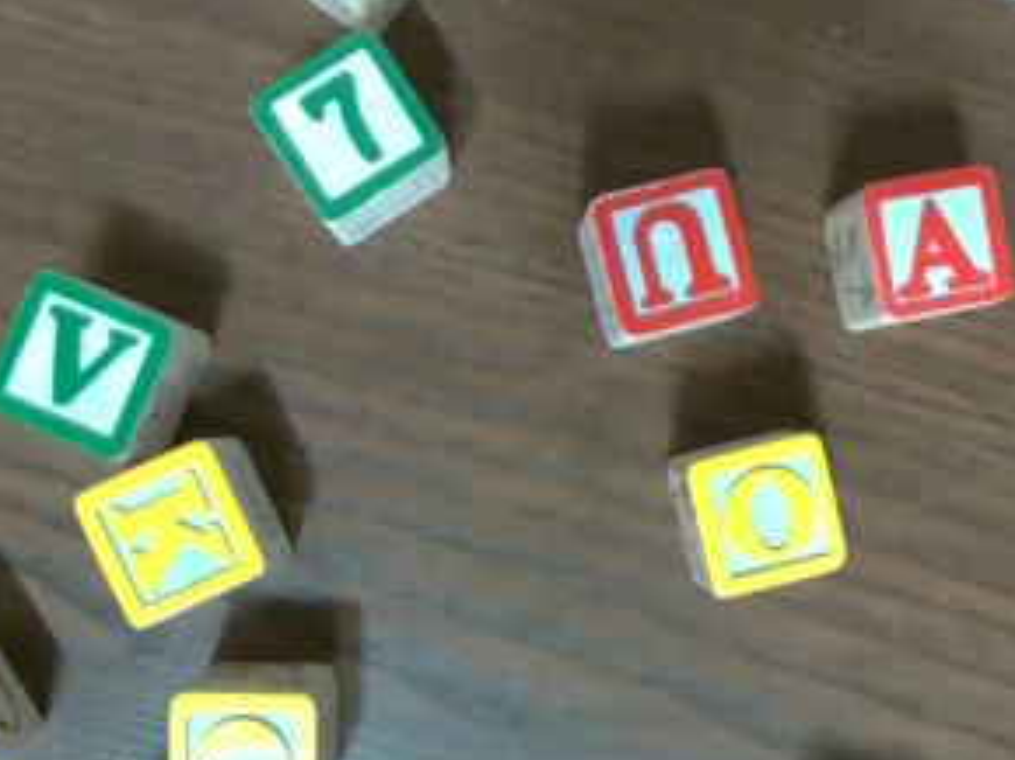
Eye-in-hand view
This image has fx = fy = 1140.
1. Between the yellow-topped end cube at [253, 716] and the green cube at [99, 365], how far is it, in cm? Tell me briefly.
Around 7.7 centimeters, point to point.
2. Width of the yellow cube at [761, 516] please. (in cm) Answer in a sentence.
That'd be about 3.3 centimeters.
